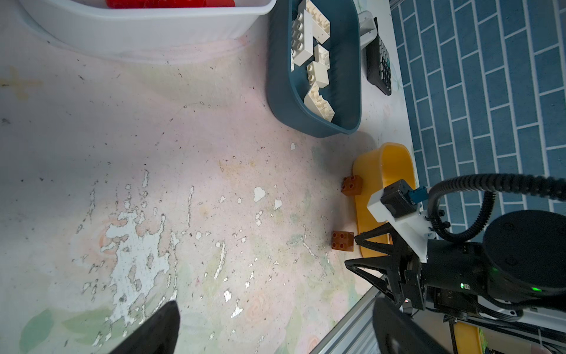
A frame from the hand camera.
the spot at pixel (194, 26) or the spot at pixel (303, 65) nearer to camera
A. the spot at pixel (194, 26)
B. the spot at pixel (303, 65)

A

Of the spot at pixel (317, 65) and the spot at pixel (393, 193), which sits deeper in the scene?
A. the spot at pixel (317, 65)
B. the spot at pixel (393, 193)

A

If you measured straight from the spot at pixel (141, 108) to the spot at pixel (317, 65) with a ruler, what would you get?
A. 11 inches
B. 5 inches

A

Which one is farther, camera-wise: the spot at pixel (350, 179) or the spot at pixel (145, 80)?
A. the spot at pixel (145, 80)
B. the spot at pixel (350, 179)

B

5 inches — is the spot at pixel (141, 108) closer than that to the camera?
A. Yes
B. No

B

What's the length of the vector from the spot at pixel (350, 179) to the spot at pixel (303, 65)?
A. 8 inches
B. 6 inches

A

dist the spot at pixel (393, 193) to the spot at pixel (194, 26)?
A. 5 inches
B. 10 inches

B

